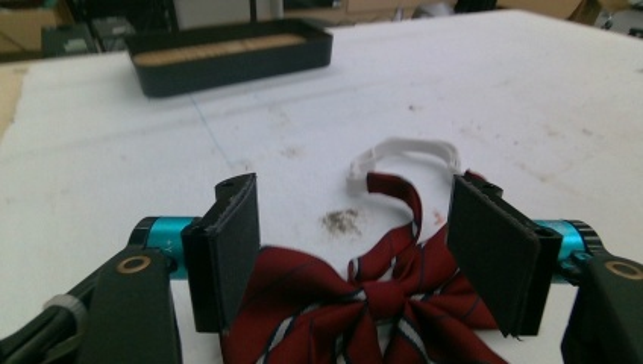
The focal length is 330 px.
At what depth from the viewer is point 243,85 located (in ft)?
1.041

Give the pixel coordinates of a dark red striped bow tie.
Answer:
[364, 302]

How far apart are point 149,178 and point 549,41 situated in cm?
56.1

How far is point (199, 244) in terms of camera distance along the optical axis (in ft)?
0.223

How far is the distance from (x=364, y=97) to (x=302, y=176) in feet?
0.437

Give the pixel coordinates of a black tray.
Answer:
(228, 64)

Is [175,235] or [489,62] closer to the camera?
[175,235]

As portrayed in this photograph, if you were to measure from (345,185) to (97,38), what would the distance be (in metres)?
1.588

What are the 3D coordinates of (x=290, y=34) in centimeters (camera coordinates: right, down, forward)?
(-3.9, -18.3, 40.6)

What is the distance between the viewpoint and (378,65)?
1.225 feet

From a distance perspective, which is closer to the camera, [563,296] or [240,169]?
[563,296]

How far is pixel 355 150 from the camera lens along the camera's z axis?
0.785 feet

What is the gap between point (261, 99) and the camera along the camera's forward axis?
0.973ft

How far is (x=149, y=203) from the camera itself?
0.617 feet

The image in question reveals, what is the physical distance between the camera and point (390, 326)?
13.6 cm

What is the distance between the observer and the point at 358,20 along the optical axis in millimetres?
2962

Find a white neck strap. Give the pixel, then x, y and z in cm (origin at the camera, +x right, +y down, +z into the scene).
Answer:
(413, 149), at (6.4, -2.3, 22.9)

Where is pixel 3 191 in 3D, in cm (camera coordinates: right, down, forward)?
(-18.6, 0.6, 19.1)

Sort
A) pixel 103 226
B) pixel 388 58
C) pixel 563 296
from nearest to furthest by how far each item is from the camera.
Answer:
pixel 563 296
pixel 103 226
pixel 388 58

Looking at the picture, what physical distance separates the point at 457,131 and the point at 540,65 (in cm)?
22.7
